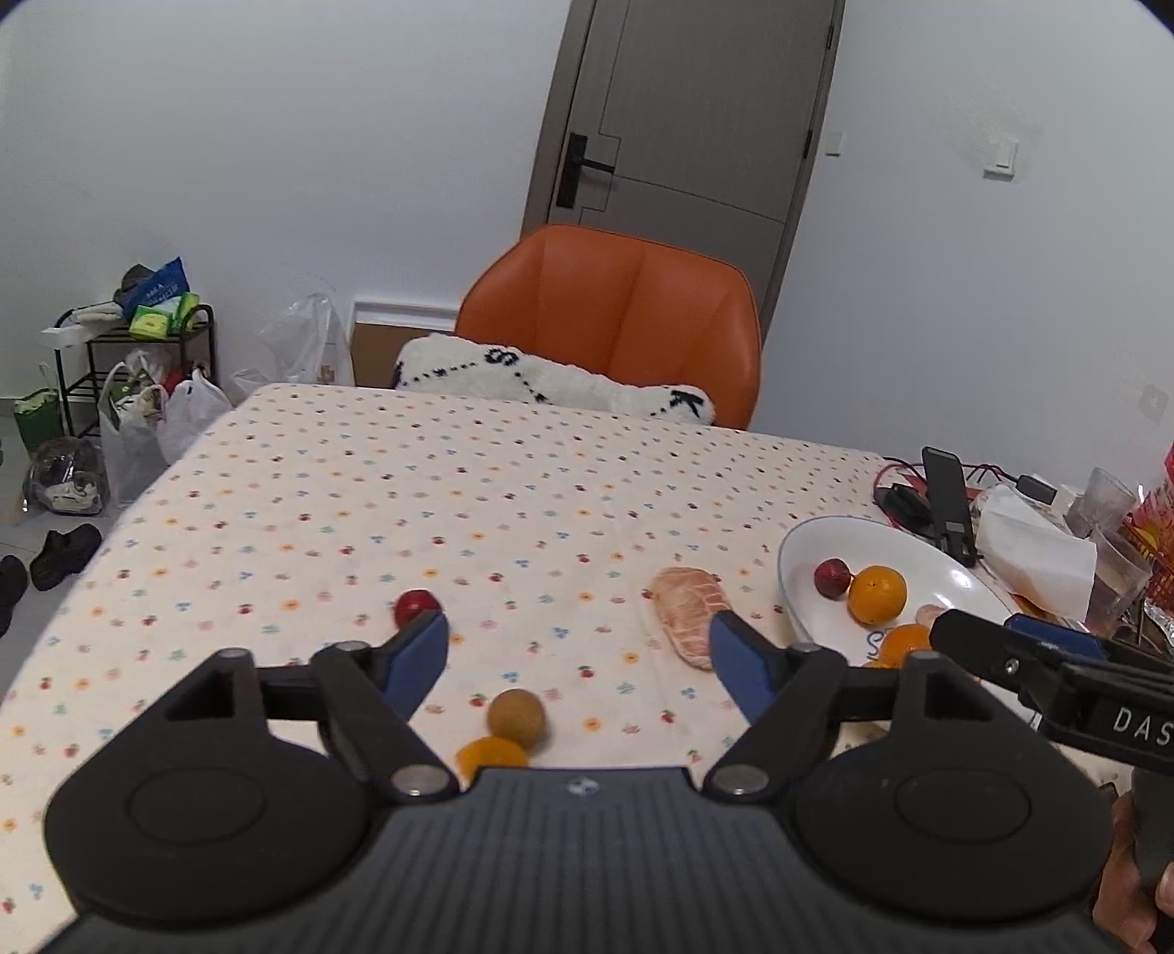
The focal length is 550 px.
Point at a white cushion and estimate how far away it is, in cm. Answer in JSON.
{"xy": [557, 378], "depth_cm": 76.4}
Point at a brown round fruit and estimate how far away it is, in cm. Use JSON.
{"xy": [517, 718], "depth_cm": 20.2}
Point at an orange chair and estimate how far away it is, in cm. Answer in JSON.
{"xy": [616, 330], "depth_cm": 84.2}
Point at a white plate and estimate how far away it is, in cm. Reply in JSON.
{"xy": [799, 547], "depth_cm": 33.1}
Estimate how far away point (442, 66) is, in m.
1.187
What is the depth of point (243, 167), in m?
1.217
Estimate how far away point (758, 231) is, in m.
1.583
